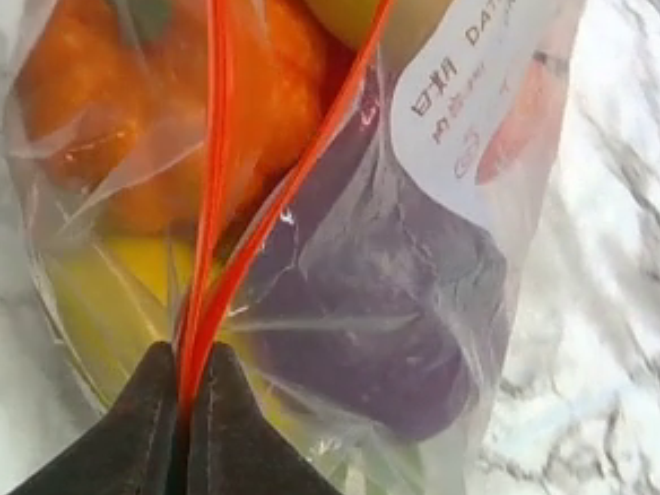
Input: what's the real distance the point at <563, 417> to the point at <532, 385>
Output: 19 mm
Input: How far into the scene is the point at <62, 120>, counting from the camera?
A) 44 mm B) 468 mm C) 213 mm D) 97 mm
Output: C
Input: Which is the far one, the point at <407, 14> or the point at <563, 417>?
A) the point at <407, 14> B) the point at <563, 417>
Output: B
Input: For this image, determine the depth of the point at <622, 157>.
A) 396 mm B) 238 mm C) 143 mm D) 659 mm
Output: A
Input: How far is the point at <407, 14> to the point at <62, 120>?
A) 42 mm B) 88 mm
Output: B
